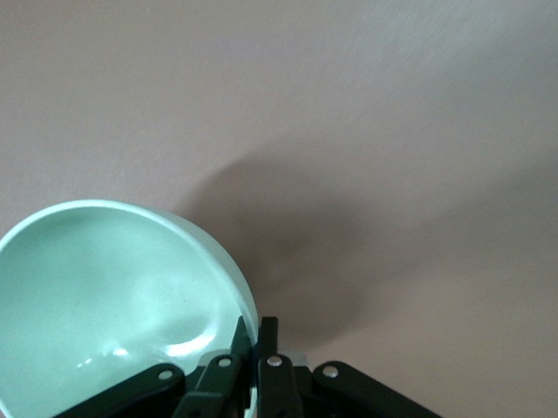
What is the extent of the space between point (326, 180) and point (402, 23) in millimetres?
98

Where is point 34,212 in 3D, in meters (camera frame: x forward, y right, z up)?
(0.240, -0.177, -0.001)

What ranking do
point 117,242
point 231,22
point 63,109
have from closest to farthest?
point 117,242 → point 231,22 → point 63,109

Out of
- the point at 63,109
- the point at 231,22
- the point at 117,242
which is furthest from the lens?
the point at 63,109

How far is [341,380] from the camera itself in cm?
10.5

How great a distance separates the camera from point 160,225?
0.164 metres

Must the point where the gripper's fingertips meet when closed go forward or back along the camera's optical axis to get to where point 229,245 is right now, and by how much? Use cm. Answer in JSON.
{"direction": "forward", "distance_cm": 6.3}

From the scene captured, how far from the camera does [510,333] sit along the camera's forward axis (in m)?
0.216

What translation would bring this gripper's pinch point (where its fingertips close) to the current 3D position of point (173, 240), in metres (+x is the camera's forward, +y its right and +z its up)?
(0.008, -0.044, 0.044)

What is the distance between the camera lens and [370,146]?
20.4 centimetres

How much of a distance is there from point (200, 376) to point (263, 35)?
183mm

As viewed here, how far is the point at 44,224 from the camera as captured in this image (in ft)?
0.474

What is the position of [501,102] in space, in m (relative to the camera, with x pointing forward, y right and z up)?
(0.190, 0.126, 0.062)

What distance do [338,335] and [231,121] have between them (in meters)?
0.160

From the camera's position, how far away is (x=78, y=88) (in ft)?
0.722

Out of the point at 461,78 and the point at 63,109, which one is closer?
the point at 461,78

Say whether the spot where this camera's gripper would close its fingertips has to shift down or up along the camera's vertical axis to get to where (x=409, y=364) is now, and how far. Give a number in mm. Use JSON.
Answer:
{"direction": "down", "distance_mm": 46}

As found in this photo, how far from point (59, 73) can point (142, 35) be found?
63mm

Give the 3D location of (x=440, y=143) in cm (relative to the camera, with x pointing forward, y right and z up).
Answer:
(19.9, 9.5, 4.0)

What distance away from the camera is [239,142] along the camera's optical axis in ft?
0.699

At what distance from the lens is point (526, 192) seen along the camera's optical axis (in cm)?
19.8

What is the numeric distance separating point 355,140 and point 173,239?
12.0cm

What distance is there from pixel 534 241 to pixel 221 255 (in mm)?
188

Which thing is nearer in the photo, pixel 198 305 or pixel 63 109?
pixel 198 305

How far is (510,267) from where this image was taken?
20.8cm

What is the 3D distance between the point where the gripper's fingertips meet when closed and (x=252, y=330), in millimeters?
23
